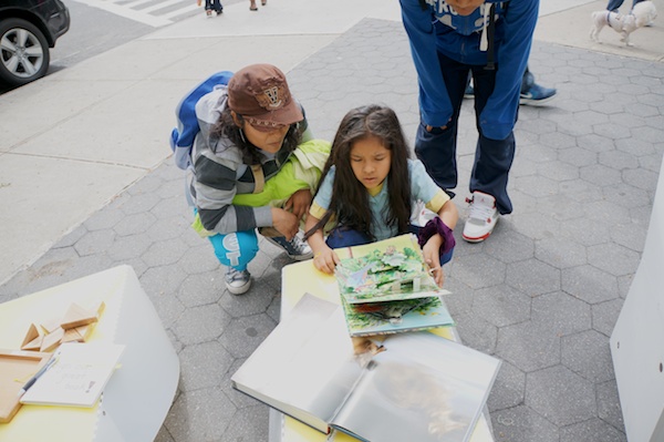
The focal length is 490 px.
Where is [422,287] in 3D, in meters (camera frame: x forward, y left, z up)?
(1.28, -0.24, -0.17)

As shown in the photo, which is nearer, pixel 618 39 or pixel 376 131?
pixel 376 131

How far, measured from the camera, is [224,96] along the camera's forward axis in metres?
1.75

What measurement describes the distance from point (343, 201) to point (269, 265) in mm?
765

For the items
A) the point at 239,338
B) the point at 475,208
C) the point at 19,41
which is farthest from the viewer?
the point at 19,41

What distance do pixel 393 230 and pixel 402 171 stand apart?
28 centimetres

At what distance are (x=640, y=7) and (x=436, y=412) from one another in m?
4.58

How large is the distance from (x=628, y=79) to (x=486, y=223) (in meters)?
2.40

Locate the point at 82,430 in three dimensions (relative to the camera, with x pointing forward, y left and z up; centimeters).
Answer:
(118, 61, -51)

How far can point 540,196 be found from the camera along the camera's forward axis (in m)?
2.67

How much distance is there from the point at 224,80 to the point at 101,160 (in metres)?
2.06

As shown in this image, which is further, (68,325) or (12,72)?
(12,72)

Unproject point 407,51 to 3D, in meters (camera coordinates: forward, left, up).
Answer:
(4.83, -0.76, 1.69)

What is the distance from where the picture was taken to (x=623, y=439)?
153cm

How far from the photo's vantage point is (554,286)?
6.90 ft

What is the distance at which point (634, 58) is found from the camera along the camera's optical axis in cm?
417

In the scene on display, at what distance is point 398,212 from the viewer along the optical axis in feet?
5.95

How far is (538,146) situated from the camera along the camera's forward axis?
3104 millimetres

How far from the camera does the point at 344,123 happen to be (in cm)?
165

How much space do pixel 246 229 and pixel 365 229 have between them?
19.3 inches

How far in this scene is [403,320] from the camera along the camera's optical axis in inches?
49.3

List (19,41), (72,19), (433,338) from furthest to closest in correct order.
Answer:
(72,19) > (19,41) > (433,338)

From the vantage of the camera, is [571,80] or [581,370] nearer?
[581,370]
